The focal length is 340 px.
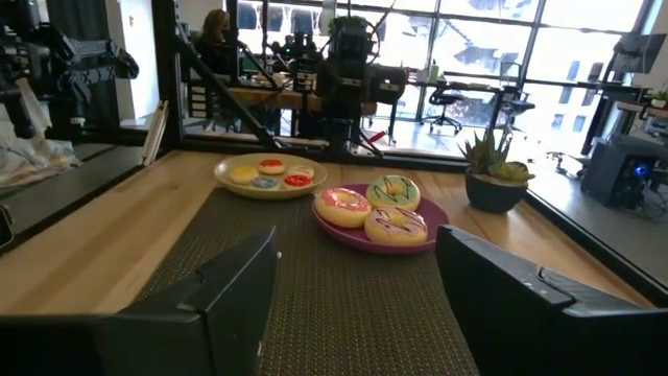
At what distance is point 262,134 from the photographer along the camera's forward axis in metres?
0.730

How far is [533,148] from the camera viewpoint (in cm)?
396.0

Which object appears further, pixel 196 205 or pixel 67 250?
pixel 196 205

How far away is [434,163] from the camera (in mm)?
775

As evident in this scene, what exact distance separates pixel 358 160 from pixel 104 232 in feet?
1.628

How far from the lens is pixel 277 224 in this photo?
1.581 feet

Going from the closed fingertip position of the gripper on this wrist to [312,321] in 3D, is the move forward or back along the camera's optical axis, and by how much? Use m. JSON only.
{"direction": "forward", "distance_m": 0.205}

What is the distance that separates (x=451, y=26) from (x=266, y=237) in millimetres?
4215

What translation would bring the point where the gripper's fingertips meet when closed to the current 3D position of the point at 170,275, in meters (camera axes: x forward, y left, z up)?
(0.247, 0.181, -0.073)

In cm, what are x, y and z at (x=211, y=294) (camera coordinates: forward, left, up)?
(6.3, 2.3, -2.0)

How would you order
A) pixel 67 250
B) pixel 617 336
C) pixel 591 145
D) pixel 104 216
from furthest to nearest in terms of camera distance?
pixel 591 145 > pixel 104 216 > pixel 67 250 > pixel 617 336

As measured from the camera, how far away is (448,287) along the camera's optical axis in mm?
99

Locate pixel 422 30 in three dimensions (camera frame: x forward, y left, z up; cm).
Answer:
(372.4, -98.7, 172.7)

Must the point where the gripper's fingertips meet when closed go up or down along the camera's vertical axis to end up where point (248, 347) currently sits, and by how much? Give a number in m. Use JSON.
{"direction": "down", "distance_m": 0.018}

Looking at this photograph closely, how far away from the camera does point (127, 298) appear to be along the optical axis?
32.0 centimetres

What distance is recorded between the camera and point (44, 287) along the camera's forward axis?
32.1cm

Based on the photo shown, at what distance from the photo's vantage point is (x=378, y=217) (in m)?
0.453

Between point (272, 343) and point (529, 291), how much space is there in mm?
263

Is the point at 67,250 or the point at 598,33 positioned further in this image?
the point at 598,33

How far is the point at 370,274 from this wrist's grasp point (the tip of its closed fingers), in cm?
29.4

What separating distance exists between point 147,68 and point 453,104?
3365 mm

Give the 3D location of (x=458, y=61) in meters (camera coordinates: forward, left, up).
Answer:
(3.786, -1.412, 1.417)

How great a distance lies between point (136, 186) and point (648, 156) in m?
3.950

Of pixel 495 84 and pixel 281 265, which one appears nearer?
pixel 281 265

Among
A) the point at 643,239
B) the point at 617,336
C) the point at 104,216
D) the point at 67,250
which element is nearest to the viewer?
the point at 617,336

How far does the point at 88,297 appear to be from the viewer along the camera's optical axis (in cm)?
31.5

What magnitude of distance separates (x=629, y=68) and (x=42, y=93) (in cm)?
472.8
